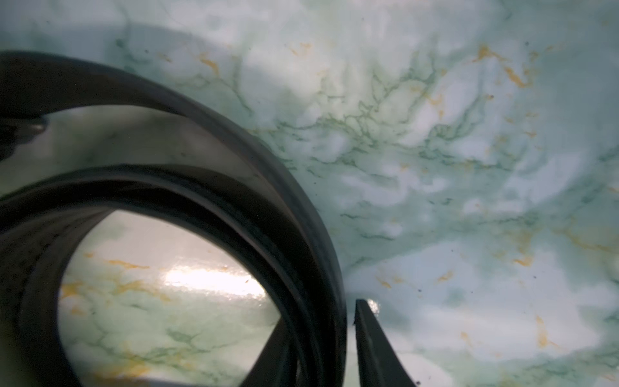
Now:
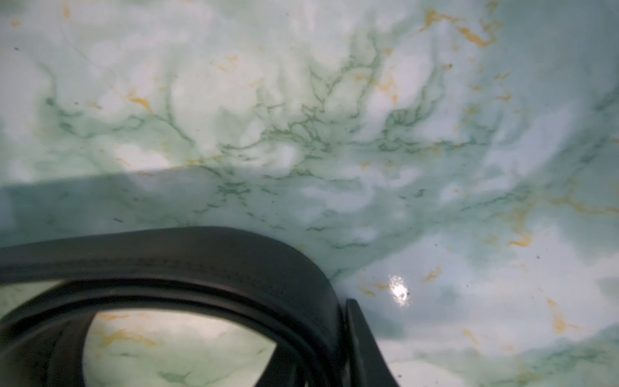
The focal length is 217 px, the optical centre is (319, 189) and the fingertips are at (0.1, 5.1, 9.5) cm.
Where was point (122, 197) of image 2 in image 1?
[170, 149]
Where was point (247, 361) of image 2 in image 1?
[257, 331]
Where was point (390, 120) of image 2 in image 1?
[434, 132]
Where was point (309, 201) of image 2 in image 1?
[348, 189]
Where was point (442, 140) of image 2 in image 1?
[473, 159]
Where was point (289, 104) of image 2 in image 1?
[348, 98]
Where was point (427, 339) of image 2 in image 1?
[428, 335]
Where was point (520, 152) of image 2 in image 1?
[535, 183]
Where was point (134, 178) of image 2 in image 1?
[187, 134]
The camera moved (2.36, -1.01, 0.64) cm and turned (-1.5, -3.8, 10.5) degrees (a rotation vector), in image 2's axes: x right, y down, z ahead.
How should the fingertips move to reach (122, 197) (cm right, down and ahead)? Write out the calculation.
In image 1: (170, 149)
Lens distortion: small
With the camera's turn undone = (170, 149) rotated by (1.5, 3.8, -10.5) degrees = (185, 170)
Disparity in x = 185 − 122 = 63 px
Pixels from centre = 185 − 319 = -134 px
Depth = (focal length × move right − pixels from centre × move ahead) / disparity = (217 × 2.36 − (-134) × 0.64) / 63 = (512.12 − (-85.76)) / 63 = 597.88 / 63 = 9.5 cm
Right of the camera = (x − centre x) × depth / focal length = (122 − 319) × 9.5 / 217 = -8.6 cm
Down from the camera = (y − centre y) × depth / focal length = (197 − 189) × 9.5 / 217 = 0.4 cm
From the fingertips = (right, down, depth) − fingertips = (-8.6, 0.4, 9.5) − (0.1, 5.1, 9.5) = (-8.7, -4.7, 0.0) cm
Between the fingers? no
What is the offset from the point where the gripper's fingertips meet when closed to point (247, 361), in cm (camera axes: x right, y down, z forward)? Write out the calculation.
In image 1: (257, 331)
Lens distortion: small
With the camera's turn undone = (257, 331) rotated by (1.5, 3.8, -10.5) degrees = (299, 329)
Disparity in x = 299 − 247 = 52 px
Pixels from centre = 299 − 319 = -20 px
Depth = (focal length × move right − pixels from centre × move ahead) / disparity = (217 × 2.36 − (-20) × 0.64) / 52 = (512.12 − (-12.8)) / 52 = 524.92 / 52 = 10.1 cm
Right of the camera ≈ -3.4 cm
Down from the camera ≈ 7.5 cm
From the fingertips = (right, down, depth) − fingertips = (-3.4, 7.5, 10.1) − (0.1, 5.1, 9.5) = (-3.5, 2.4, 0.6) cm
Between the fingers? no
